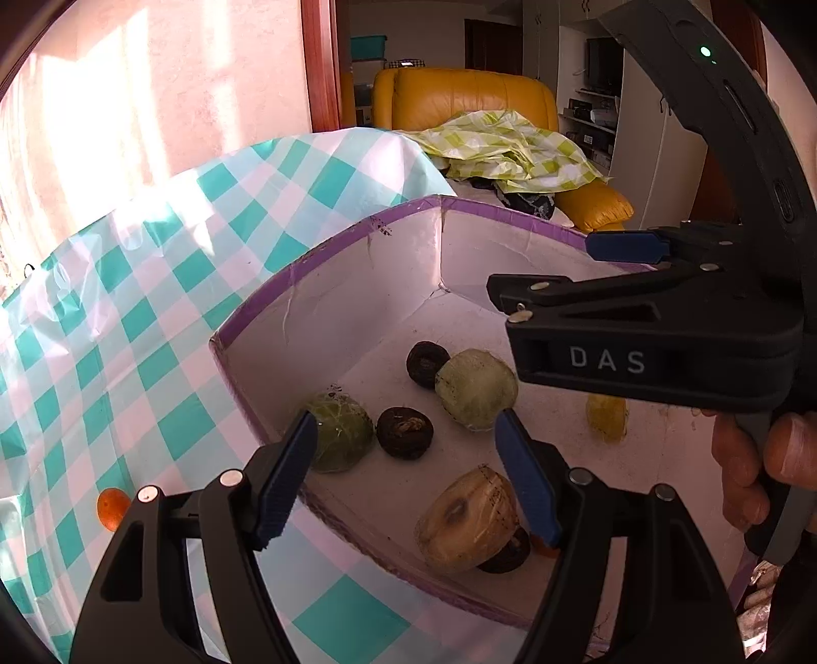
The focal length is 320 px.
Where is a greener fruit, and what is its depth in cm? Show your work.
Location: (475, 386)
Endpoints: (450, 414), (501, 361)
Size in the image = √((501 − 450)² + (414 − 361)²) = 74 px
Real size ≈ 5.6 cm
Depth = focal length × real size ÷ size in the image = 320 × 5.6 ÷ 74 = 24.2 cm
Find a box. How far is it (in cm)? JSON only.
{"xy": [341, 316], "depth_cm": 25.1}
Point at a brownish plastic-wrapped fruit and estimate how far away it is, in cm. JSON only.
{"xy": [472, 519], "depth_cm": 13.4}
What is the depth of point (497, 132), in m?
0.910
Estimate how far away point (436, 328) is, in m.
0.311
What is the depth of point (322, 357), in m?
0.245
